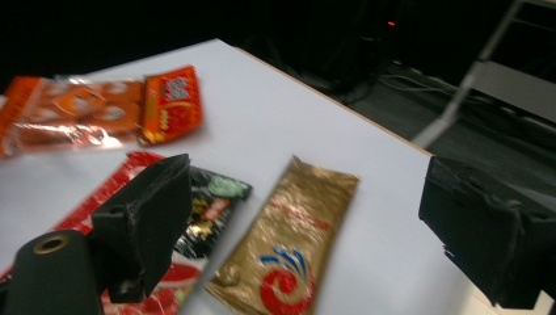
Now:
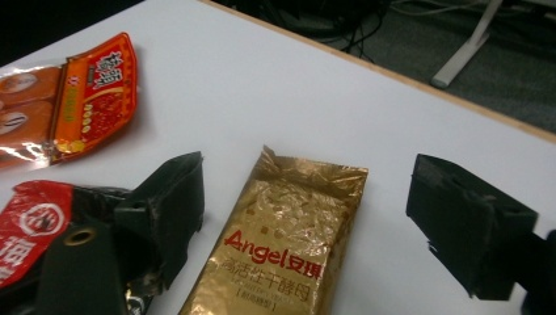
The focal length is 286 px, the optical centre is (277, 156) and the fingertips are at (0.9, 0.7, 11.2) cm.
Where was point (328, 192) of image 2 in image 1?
[335, 187]
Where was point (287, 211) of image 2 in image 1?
[309, 193]
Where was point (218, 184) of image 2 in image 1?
[258, 173]
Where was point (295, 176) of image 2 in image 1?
[312, 176]
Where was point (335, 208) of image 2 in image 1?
[338, 195]
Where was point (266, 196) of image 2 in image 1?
[295, 182]
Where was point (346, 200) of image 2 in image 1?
[346, 192]
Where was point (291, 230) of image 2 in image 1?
[311, 203]
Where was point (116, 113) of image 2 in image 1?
[186, 119]
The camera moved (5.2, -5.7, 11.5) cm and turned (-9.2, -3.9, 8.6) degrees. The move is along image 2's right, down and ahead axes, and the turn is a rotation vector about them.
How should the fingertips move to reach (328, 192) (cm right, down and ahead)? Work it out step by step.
Same point in image 1: (335, 187)
Lens distortion: small
With the camera's turn undone = (335, 187) rotated by (9.2, 3.9, -8.6) degrees = (356, 131)
Parallax in y = 131 − 192 = -61 px
Pixels from centre = 131 − 156 = -25 px
Depth = (focal length × move down − pixels from centre × move ahead) ÷ parallax = (286 × (-5.7) − (-25) × 11.5) ÷ (-61) = (-1630.2 − (-287.5)) ÷ (-61) = -1342.7 ÷ (-61) = 22.0 cm
Right of the camera = (x − centre x) × depth ÷ focal length = (328 − 277) × 22.0 ÷ 286 = 3.9 cm
Down from the camera = (y − centre y) × depth ÷ focal length = (192 − 156) × 22.0 ÷ 286 = 2.8 cm
From the fingertips = (right, down, depth) − fingertips = (3.9, 2.8, 22.0) − (0.9, 0.7, 11.2) = (3.0, 2.1, 10.8) cm
Between the fingers? no
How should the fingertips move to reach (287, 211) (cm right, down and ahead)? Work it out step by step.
Same point in image 1: (309, 193)
Lens distortion: small
With the camera's turn undone = (309, 193) rotated by (9.2, 3.9, -8.6) degrees = (330, 140)
Parallax in y = 140 − 211 = -71 px
Pixels from centre = 140 − 156 = -16 px
Depth = (focal length × move down − pixels from centre × move ahead) ÷ parallax = (286 × (-5.7) − (-16) × 11.5) ÷ (-71) = (-1630.2 − (-184)) ÷ (-71) = -1446.2 ÷ (-71) = 20.4 cm
Right of the camera = (x − centre x) × depth ÷ focal length = (287 − 277) × 20.4 ÷ 286 = 0.7 cm
Down from the camera = (y − centre y) × depth ÷ focal length = (211 − 156) × 20.4 ÷ 286 = 3.9 cm
From the fingertips = (right, down, depth) − fingertips = (0.7, 3.9, 20.4) − (0.9, 0.7, 11.2) = (-0.2, 3.2, 9.2) cm
Between the fingers? no
